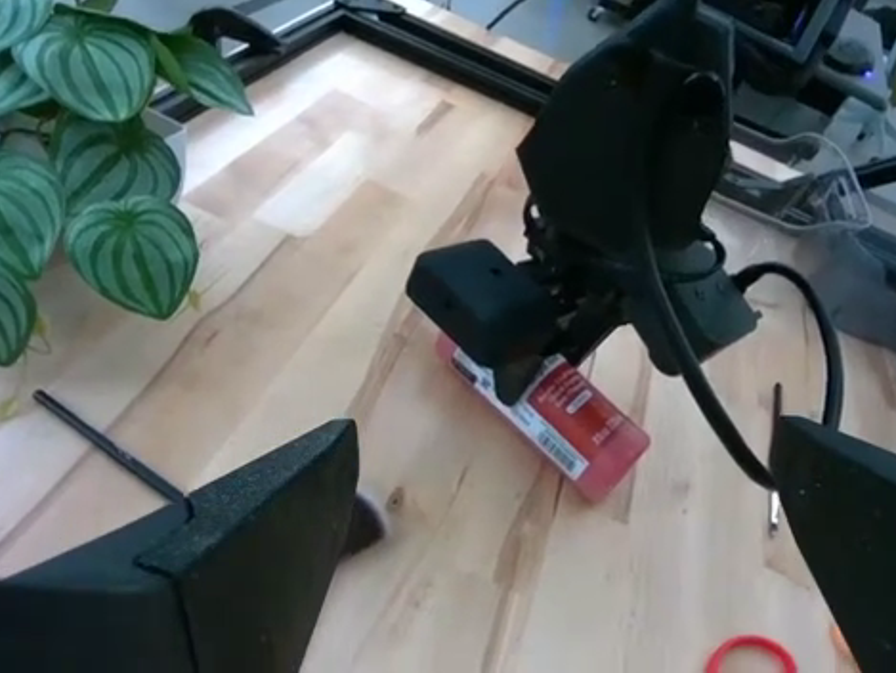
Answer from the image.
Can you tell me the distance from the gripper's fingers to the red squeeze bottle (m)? roughly 0.233m
